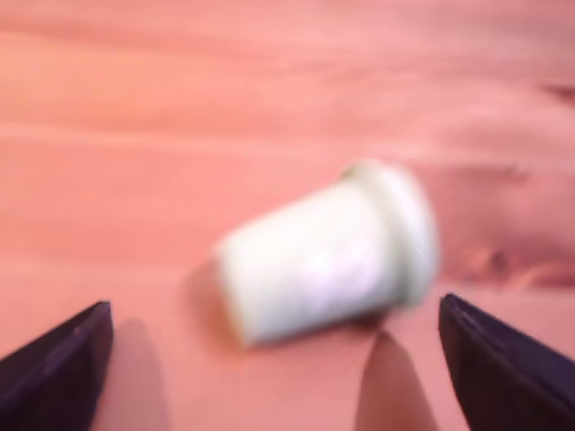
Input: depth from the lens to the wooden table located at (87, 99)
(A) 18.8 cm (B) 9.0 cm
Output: (A) 18.8 cm
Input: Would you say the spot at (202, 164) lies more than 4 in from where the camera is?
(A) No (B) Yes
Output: (B) Yes
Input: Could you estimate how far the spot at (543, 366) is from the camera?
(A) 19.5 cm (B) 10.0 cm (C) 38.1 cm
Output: (B) 10.0 cm
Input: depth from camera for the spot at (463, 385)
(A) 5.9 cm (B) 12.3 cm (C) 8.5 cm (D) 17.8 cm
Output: (B) 12.3 cm
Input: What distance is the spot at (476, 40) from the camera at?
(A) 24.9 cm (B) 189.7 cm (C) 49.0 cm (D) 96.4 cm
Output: (A) 24.9 cm
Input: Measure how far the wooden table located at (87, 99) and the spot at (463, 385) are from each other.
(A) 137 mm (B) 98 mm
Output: (A) 137 mm
